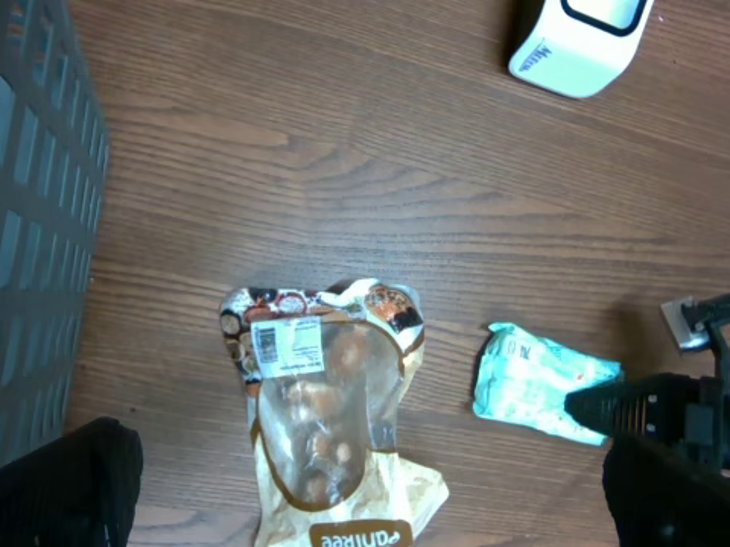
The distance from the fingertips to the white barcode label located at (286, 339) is 0.252 m.
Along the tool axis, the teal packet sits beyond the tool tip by 0.249 m.
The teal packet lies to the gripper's right.
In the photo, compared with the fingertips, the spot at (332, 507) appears lower.
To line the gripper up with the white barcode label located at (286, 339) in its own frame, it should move 0.057 m to the left and 0.118 m down.
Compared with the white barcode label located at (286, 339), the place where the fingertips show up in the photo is lower.
